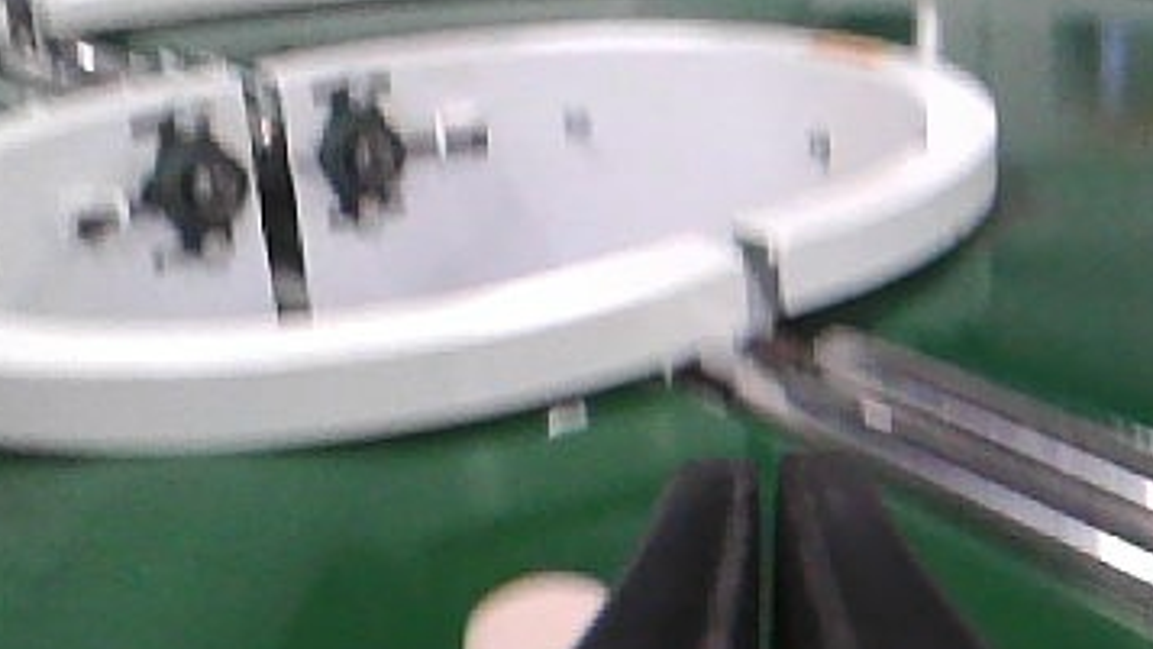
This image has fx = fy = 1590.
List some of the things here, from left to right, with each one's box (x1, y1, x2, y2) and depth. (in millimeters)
black plastic part: [139, 116, 252, 255], 1030 mm
black plastic part: [252, 110, 307, 316], 1104 mm
black plastic part: [317, 87, 407, 220], 1110 mm

